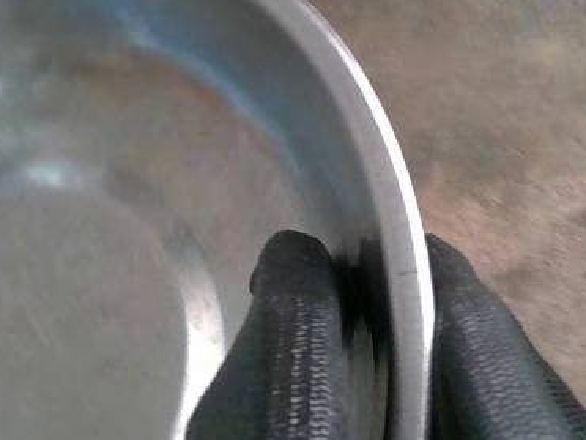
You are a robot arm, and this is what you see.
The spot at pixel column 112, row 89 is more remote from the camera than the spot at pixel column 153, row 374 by 2.6 centimeters.
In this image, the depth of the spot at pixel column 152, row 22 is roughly 13.8 centimeters.
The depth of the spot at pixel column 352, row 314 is 9.2 centimeters.
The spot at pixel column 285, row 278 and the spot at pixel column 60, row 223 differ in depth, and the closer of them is the spot at pixel column 285, row 278.
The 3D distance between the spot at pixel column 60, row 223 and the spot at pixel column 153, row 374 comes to 4.4 centimeters.
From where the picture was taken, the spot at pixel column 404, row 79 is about 12.8 centimeters away.
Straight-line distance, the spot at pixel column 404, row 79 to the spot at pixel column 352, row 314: 5.7 centimeters.
